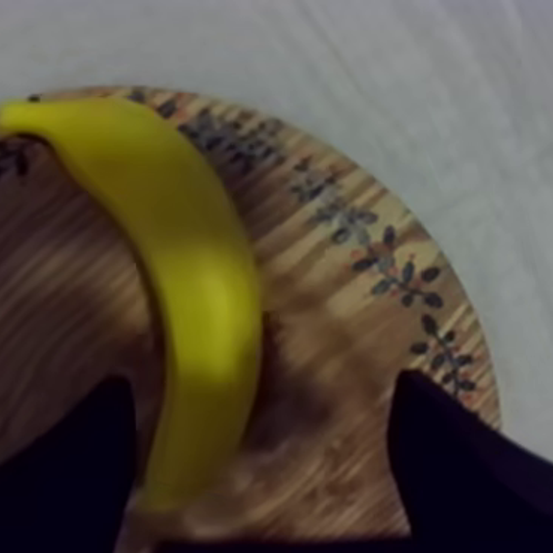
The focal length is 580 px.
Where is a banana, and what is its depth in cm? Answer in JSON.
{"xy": [132, 160], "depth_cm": 18.7}
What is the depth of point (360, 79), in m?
0.241
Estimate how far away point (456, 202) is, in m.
0.249
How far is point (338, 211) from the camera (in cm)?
22.3
